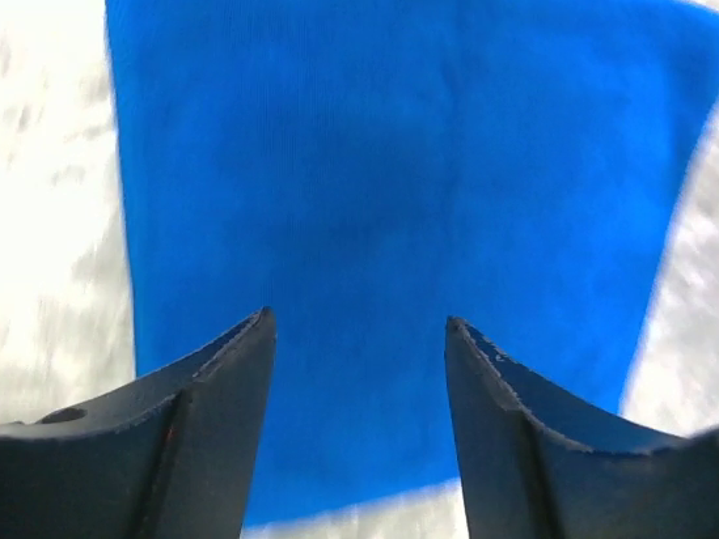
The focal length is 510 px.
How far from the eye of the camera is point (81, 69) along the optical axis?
191 millimetres

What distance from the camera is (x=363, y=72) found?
0.22 meters

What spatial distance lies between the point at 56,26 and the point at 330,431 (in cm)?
21.8

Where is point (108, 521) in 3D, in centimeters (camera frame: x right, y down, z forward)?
(-3.1, 3.1, 6.4)

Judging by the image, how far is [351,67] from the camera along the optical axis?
0.22 m

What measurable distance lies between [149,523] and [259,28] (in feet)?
0.60

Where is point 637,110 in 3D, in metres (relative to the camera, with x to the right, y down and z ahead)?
(0.153, -0.088, 0.274)

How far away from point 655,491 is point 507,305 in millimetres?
253

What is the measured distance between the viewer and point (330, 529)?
12.13 inches

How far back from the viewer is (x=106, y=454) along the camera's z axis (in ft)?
0.20

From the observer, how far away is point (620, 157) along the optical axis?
0.28 m

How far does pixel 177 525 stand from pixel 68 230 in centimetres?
16.3

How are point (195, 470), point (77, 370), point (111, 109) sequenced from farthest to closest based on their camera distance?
point (77, 370) > point (111, 109) > point (195, 470)

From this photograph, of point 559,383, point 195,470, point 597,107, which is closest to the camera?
point 195,470

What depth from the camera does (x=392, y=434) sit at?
29.4cm

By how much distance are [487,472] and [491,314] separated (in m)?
0.20

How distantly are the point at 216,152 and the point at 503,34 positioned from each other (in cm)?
14.1

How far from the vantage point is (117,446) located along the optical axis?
0.210ft

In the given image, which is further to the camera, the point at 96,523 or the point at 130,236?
the point at 130,236

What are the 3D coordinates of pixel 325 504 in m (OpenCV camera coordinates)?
(-0.019, 0.136, 0.298)

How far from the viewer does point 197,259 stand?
22.3 centimetres

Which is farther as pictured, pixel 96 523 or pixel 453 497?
pixel 453 497

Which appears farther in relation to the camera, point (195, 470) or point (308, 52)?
point (308, 52)
